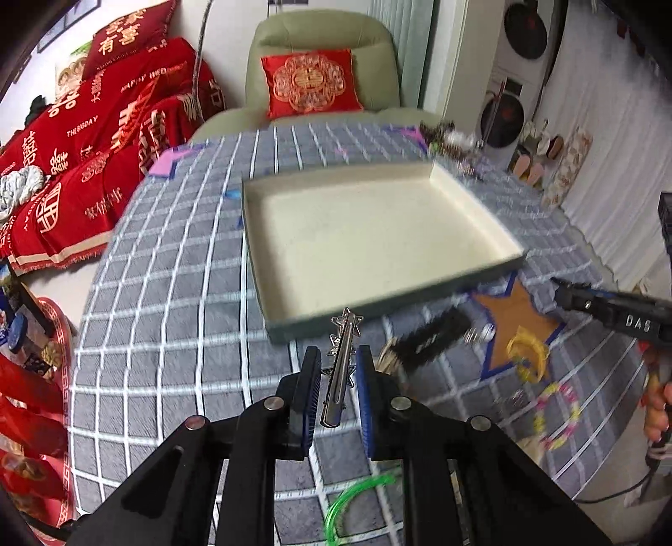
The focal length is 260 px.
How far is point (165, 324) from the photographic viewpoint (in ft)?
0.65

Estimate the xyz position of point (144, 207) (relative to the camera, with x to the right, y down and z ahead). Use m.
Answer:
(-0.301, -0.123, 0.303)

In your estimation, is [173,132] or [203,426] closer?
[203,426]

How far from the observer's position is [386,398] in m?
0.08

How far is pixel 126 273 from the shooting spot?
0.23 m

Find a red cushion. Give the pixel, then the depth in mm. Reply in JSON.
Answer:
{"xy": [311, 84], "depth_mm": 840}

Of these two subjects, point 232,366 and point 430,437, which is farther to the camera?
point 232,366

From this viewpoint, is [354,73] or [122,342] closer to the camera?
[122,342]

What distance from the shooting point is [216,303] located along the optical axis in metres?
0.22

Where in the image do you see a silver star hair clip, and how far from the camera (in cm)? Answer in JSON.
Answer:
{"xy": [341, 366], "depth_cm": 12.4}

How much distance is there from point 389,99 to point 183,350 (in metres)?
1.37

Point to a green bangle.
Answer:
(357, 496)

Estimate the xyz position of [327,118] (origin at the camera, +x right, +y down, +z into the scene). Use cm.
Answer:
(-4.6, -65.7, 85.4)

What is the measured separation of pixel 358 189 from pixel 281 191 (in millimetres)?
102

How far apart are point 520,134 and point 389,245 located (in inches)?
88.75

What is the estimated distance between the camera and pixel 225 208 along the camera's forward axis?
0.30 metres

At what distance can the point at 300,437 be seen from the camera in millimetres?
65

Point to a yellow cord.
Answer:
(527,351)

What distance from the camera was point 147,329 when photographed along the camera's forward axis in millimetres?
192

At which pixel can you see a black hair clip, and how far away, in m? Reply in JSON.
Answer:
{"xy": [433, 338], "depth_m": 0.202}

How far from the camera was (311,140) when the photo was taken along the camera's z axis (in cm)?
44.7

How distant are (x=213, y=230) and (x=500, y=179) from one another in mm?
535

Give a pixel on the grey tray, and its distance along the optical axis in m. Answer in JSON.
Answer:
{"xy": [479, 275], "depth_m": 0.228}
